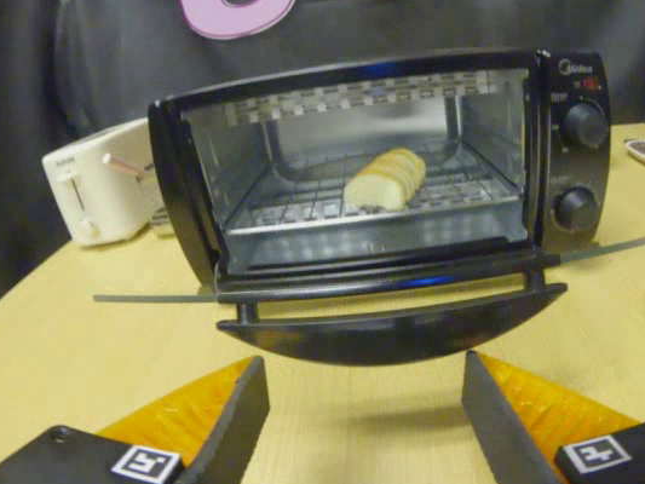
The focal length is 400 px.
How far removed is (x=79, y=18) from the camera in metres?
0.690

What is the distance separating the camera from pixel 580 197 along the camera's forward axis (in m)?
0.263

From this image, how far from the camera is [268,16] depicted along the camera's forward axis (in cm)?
65.9

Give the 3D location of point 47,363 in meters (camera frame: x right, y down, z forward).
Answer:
(-0.285, 0.149, 0.315)

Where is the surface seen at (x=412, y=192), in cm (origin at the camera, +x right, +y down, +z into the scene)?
(7.3, -4.6, 31.7)

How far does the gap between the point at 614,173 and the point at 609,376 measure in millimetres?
425

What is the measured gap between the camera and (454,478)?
16.9 centimetres

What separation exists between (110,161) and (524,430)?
19.67 inches

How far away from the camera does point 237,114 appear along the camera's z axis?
278 mm

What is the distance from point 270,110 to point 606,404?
327mm

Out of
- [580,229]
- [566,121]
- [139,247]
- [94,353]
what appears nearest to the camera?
[566,121]

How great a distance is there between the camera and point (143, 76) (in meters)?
0.770

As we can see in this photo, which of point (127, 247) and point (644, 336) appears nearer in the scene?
point (644, 336)

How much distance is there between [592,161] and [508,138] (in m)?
0.075

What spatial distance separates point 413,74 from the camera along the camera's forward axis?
24.1 centimetres

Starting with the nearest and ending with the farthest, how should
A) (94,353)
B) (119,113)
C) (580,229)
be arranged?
(580,229) < (94,353) < (119,113)

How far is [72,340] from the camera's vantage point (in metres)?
0.346

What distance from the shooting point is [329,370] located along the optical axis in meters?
0.267

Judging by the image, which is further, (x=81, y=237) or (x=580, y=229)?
(x=81, y=237)

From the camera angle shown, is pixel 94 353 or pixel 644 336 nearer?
pixel 644 336

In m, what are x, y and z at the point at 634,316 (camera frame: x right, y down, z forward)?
(0.236, 0.074, 0.231)

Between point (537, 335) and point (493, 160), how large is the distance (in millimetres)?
198

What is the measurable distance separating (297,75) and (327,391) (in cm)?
24.5
